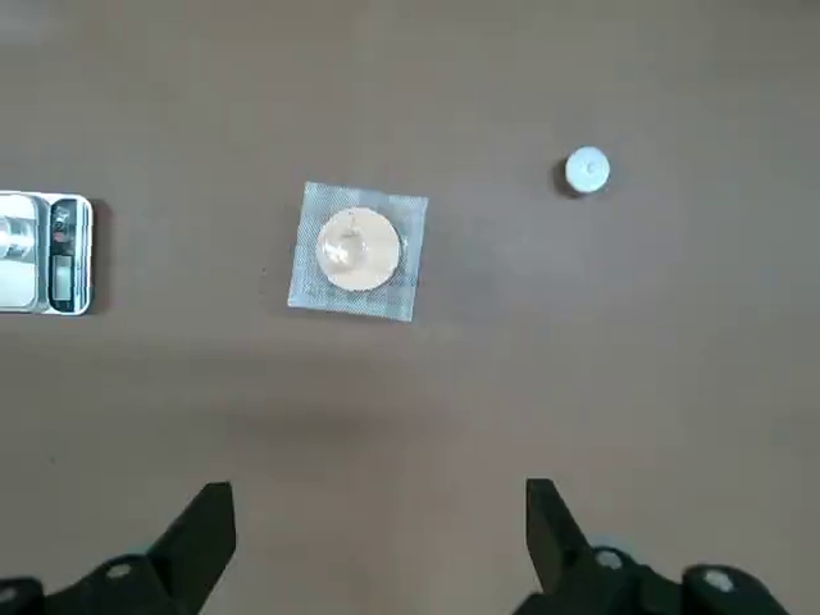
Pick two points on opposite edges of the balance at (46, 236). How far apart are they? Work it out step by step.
Real span ≈ 14.8 cm
Endpoints: (45, 312), (47, 193)
Span in the image = √((47 − 45)² + (312 − 193)²) = 119 px
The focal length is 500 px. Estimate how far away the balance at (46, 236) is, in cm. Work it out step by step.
Depth = focal length × real span / span in the image = 500 × 14.8 / 119 = 62.2 cm
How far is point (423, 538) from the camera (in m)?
0.641
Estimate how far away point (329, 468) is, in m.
0.639
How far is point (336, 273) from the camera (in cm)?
49.5
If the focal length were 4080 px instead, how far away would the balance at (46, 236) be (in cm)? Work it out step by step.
Depth = focal length × real span / span in the image = 4080 × 14.8 / 119 = 507.4 cm
